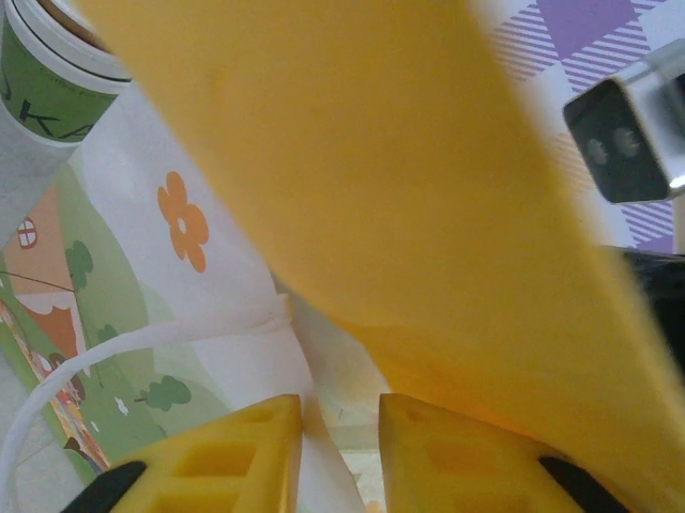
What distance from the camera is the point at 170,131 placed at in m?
0.10

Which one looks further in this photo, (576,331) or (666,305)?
(666,305)

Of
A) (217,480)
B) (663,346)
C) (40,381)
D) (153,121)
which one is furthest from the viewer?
(40,381)

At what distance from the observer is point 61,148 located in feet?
1.04

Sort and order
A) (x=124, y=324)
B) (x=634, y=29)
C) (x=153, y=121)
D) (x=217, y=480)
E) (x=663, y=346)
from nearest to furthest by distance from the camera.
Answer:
(x=217, y=480) → (x=153, y=121) → (x=663, y=346) → (x=124, y=324) → (x=634, y=29)

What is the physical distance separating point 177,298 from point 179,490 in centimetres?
6.9

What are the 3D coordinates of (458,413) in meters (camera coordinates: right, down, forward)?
(0.023, 0.029, 0.078)

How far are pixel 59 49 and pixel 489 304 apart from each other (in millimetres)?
262

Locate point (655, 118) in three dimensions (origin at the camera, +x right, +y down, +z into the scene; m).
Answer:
(0.095, -0.042, 0.123)

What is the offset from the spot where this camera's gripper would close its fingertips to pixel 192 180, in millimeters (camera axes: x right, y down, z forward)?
(-33, -53, 2)

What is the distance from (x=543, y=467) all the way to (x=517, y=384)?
0.55 inches

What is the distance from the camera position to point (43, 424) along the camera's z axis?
0.865ft

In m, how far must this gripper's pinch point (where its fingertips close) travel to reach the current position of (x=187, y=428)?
0.09

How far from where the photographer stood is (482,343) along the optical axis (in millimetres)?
72

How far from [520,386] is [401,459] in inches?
0.94

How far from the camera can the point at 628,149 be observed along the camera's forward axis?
13.9 centimetres

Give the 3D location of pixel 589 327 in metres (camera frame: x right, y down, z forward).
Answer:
(0.037, 0.010, 0.061)

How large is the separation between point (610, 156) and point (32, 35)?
0.924 ft

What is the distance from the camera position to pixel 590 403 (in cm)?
6.4

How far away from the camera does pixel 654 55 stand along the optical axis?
116 mm

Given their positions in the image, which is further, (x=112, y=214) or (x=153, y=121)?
(x=112, y=214)

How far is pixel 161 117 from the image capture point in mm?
95

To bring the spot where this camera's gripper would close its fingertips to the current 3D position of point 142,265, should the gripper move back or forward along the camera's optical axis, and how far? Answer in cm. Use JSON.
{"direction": "forward", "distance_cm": 3.2}

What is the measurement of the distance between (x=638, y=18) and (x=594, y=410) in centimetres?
62.5

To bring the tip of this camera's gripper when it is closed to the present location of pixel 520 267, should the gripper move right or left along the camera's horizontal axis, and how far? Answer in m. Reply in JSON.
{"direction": "right", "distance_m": 0.027}

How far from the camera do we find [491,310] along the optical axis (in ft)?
0.23

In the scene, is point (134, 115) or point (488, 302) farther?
point (134, 115)
